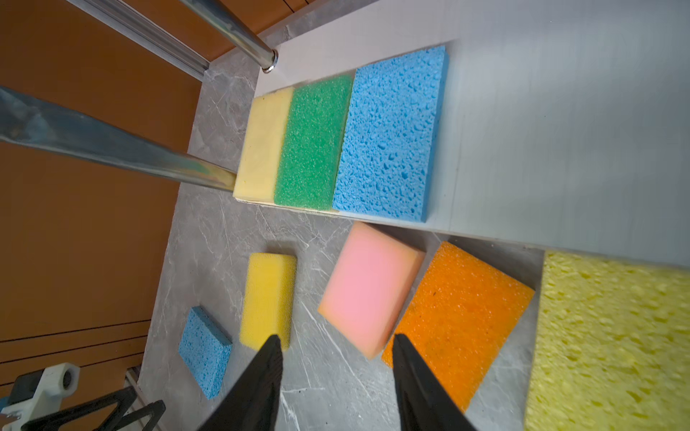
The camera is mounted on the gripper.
Is the orange sponge located at (x=468, y=304) less than 0.3 metres from the gripper's fingertips?
A. No
B. Yes
Answer:
B.
For the fingers to point straight at the blue sponge located at (x=391, y=129), how much horizontal and vertical travel is needed?
A. 0.04 metres left; 0.05 metres down
B. 0.04 metres left; 0.05 metres up
C. 0.04 metres right; 0.05 metres up
D. 0.04 metres right; 0.05 metres down
Answer:
C.
If you want to line up with the bright yellow sponge located at (x=267, y=315), is it a left or a right move?
A. right
B. left
Answer:
B.
Are my fingertips within 0.4 metres of the green sponge located at (x=310, y=159)?
A. No
B. Yes
Answer:
B.
tool tip to the pink sponge located at (x=377, y=267), distance please
A. 0.13 metres
B. 0.22 metres
Answer:
A.
